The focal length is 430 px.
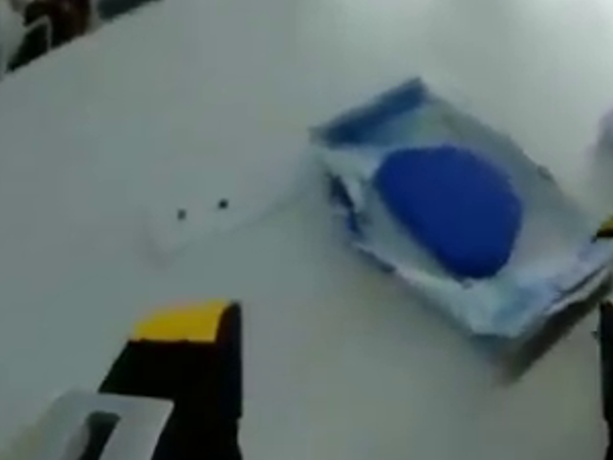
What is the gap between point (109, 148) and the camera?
1.305 feet

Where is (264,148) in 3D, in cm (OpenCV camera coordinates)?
(-3.5, -6.5, 35.0)

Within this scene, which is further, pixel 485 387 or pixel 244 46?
pixel 244 46

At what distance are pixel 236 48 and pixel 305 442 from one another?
44.3 centimetres

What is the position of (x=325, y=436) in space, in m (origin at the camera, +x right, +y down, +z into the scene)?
(0.003, 0.102, 0.198)

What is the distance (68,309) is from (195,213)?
124mm

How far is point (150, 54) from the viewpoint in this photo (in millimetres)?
538

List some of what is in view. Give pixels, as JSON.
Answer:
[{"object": "clear packet", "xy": [462, 227]}]

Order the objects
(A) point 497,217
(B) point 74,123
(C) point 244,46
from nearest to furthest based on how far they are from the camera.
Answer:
(A) point 497,217 → (B) point 74,123 → (C) point 244,46

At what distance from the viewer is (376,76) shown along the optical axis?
389 millimetres

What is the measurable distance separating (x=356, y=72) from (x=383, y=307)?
0.845 feet

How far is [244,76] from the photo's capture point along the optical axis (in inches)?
17.27

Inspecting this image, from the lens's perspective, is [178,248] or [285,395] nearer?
[285,395]

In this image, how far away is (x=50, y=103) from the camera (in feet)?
1.665

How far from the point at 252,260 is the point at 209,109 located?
19.5 centimetres

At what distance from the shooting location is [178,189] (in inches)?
13.31

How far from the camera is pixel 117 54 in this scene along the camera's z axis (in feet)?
1.861

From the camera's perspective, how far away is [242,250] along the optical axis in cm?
28.5
